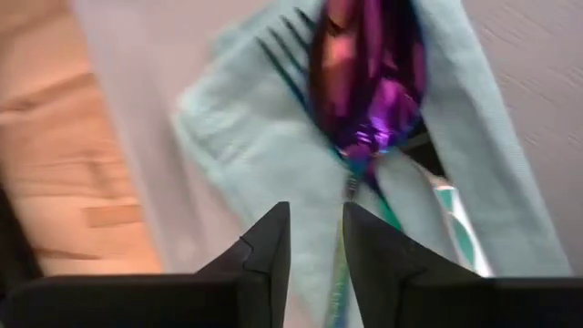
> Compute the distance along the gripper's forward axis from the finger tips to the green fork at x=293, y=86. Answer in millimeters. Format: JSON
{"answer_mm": 37}
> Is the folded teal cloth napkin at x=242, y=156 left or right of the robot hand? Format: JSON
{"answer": "left"}
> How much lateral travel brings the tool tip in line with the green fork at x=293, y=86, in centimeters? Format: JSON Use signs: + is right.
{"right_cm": -1.0}
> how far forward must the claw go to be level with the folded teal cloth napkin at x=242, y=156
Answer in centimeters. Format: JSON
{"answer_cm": 4.1}
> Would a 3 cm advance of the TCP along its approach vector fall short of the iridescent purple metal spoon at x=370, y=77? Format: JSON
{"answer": false}
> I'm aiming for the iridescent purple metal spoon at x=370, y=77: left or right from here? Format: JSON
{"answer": "right"}
